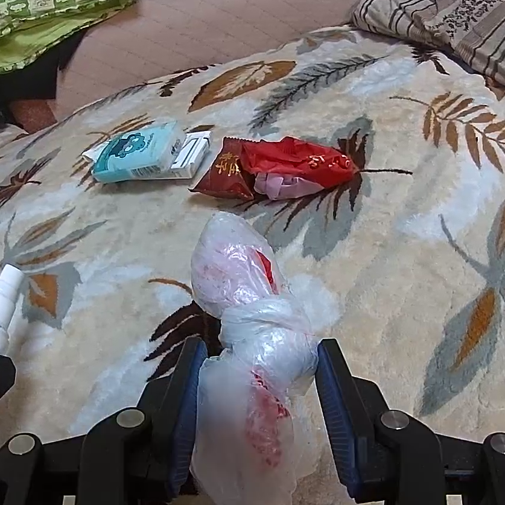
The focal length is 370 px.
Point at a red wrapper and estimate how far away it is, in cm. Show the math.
Pixel: (317, 163)
Endpoints: (241, 149), (356, 172)
Size in pixels = sqrt((356 - 241)**2 + (172 - 149)**2) = 117 px
Real size ~ 8.8 cm
Depth = focal length * real size / size in pixels = 370 * 8.8 / 117 = 27.8 cm
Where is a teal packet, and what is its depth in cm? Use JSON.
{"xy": [145, 152], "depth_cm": 28.3}
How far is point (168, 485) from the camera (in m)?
0.061
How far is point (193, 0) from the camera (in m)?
0.508
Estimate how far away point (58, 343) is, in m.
0.209
